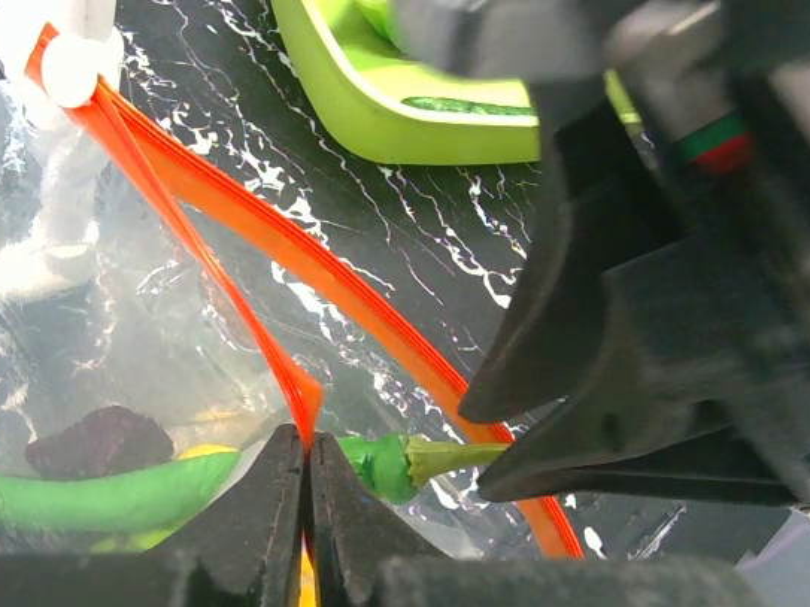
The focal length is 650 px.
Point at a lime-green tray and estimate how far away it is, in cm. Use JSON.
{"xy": [416, 140], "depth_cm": 46.2}
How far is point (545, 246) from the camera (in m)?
0.139
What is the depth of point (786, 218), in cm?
8.5
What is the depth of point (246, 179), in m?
0.458
